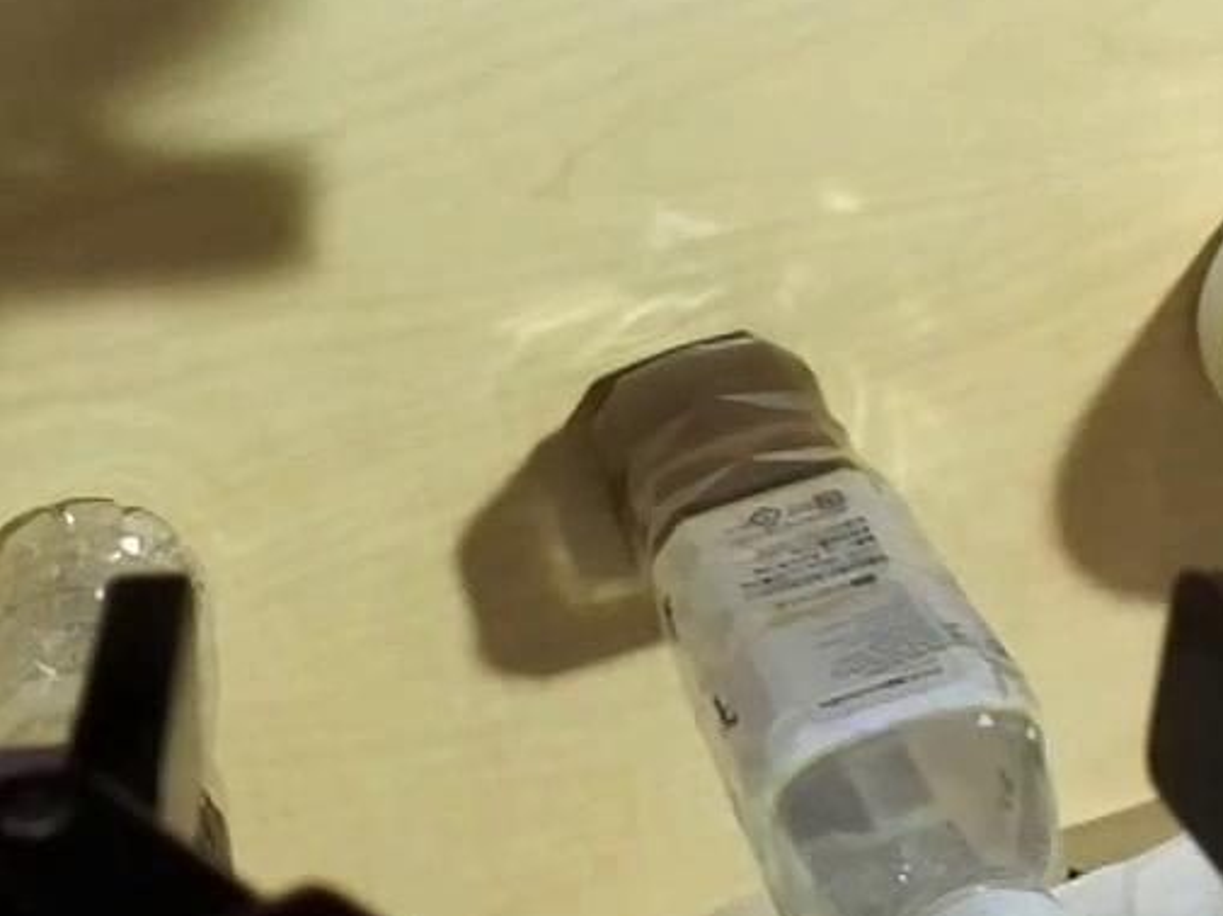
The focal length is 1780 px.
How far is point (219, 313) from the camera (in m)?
0.454
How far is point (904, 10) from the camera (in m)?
0.434
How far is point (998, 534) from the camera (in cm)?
51.3
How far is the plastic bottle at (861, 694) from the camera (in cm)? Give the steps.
True size ≈ 5.8 cm
Edges: (715, 754), (996, 640)
Apparent size = sqrt((996 - 715)^2 + (754 - 640)^2) = 303 px
Distance from the camera = focal length * true size / apparent size = 1780 * 5.8 / 303 = 34.1 cm
